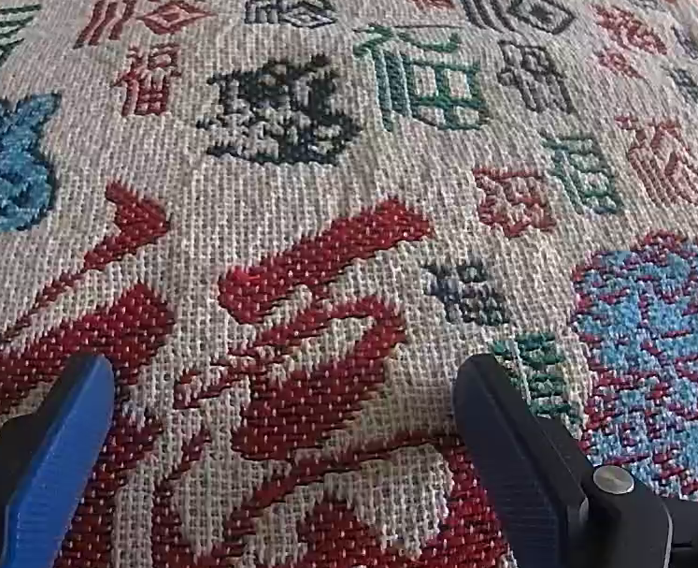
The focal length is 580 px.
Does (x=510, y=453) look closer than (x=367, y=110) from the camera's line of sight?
Yes

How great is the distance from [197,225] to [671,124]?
16.3 cm

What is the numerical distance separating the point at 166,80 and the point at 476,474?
0.461 feet

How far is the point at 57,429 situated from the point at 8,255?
66mm

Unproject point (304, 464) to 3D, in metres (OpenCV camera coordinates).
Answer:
(-0.008, 0.036, 0.112)

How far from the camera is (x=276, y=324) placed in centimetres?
12.7

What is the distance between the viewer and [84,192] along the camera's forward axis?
141 millimetres

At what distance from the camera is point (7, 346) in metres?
0.115

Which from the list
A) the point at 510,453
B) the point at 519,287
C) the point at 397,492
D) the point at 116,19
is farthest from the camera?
the point at 116,19

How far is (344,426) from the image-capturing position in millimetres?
117

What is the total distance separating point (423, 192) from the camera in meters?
0.151

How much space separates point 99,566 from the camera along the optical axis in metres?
0.094

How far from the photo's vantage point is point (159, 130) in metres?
0.155

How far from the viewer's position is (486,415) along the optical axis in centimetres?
10.0

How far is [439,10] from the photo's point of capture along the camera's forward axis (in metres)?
0.202

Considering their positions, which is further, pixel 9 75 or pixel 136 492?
pixel 9 75

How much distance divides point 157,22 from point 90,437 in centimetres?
14.4

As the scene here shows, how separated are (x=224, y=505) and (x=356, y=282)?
0.059 m

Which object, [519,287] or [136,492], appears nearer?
[136,492]

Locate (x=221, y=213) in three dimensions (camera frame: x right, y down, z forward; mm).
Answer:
(-31, -17, 140)

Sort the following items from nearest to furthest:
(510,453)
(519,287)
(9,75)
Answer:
1. (510,453)
2. (519,287)
3. (9,75)

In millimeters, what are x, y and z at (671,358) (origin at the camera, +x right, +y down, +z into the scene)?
(82, 21, 130)

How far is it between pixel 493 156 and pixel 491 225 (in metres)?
0.026
